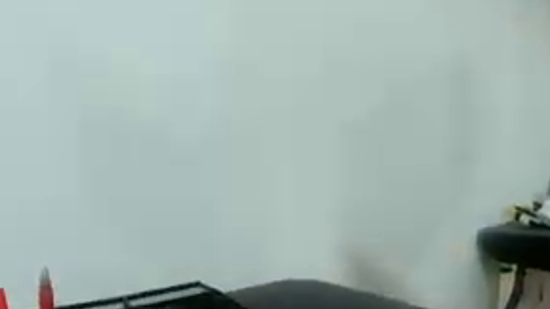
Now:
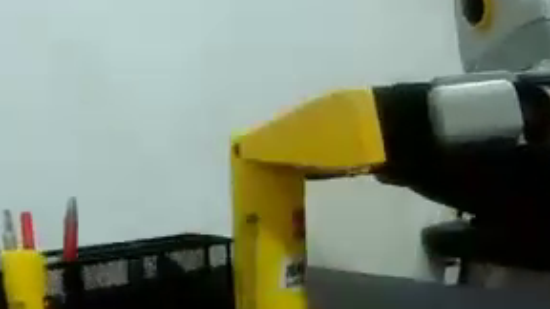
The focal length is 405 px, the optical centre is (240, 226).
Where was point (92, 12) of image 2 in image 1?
[104, 22]
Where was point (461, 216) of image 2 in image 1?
[517, 220]
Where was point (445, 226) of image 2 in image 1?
[502, 228]
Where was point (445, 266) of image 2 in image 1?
[500, 272]
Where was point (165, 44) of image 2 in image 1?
[186, 51]
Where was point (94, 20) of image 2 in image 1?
[106, 30]
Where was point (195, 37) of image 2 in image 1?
[221, 39]
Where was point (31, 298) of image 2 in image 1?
out of view
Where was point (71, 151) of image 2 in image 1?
[89, 174]
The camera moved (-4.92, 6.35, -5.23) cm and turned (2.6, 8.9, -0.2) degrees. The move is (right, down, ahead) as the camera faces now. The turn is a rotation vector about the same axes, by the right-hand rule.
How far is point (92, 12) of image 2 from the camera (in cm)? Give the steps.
Match in image 1: (104, 22)
Lens distortion: too large to triangulate
Depth by eye ≈ 58.1 cm
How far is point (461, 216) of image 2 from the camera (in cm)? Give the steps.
Match in image 1: (517, 220)
Lens distortion: too large to triangulate
Depth by eye ≈ 125.5 cm
